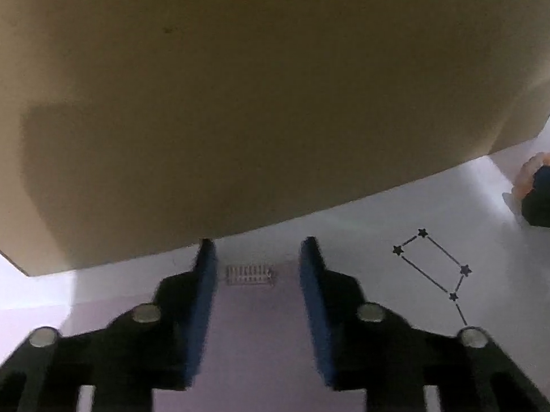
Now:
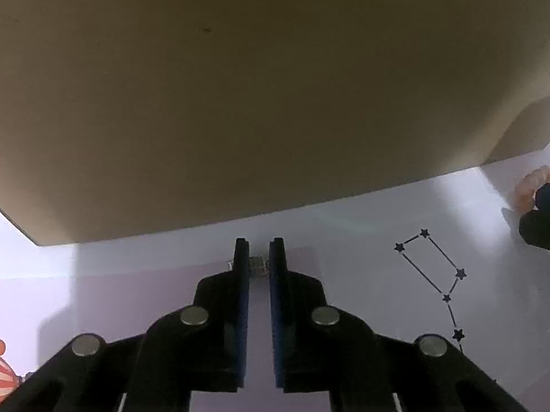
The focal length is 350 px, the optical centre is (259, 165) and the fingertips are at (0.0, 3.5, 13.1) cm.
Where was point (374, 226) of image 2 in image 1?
[370, 230]
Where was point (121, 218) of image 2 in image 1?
[110, 239]
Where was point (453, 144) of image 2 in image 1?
[445, 138]
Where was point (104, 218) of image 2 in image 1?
[92, 240]
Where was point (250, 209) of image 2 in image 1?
[247, 222]
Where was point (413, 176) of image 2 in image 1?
[408, 176]
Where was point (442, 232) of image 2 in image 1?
[441, 230]
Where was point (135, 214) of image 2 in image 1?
[124, 233]
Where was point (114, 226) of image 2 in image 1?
[104, 248]
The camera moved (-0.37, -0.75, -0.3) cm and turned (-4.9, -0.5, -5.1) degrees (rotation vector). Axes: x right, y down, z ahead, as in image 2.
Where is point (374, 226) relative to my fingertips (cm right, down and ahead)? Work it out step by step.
Match in image 1: (370, 230)
Lens distortion: small
Corrected for the turn = (370, 230) rotated by (4.9, 0.5, 5.1) degrees = (367, 209)
Disparity in y = 209 - 226 = -17 px
Pixels from centre = 209 - 165 = 44 px
Depth = (focal length * move down - pixels from centre * move ahead) / disparity = (350 * (-0.75) - 44 * (-0.3)) / (-17) = (-262.5 - (-13.2)) / (-17) = -249.3 / (-17) = 14.7 cm
Right of the camera ≈ 5.0 cm
Down from the camera ≈ 2.6 cm
From the fingertips = (right, down, depth) - fingertips = (5.0, 2.6, 14.7) - (0.0, 3.5, 13.1) = (5.0, -0.9, 1.6) cm
If I closed now, would that point be between the fingertips? no
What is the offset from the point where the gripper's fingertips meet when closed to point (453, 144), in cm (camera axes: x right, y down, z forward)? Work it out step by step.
Match in image 1: (445, 138)
Lens distortion: large, but it has little effect on this depth
Corrected for the turn = (445, 138) rotated by (4.9, 0.5, 5.1) degrees = (454, 125)
Disparity in y = 125 - 144 = -19 px
Pixels from centre = 125 - 165 = -40 px
Depth = (focal length * move down - pixels from centre * move ahead) / disparity = (350 * (-0.75) - (-40) * (-0.3)) / (-19) = (-262.5 - 12) / (-19) = -274.5 / (-19) = 14.4 cm
Right of the camera ≈ 9.0 cm
Down from the camera ≈ -1.0 cm
From the fingertips = (right, down, depth) - fingertips = (9.0, -1.0, 14.4) - (0.0, 3.5, 13.1) = (9.0, -4.5, 1.3) cm
If I closed now, would that point be between the fingertips? no
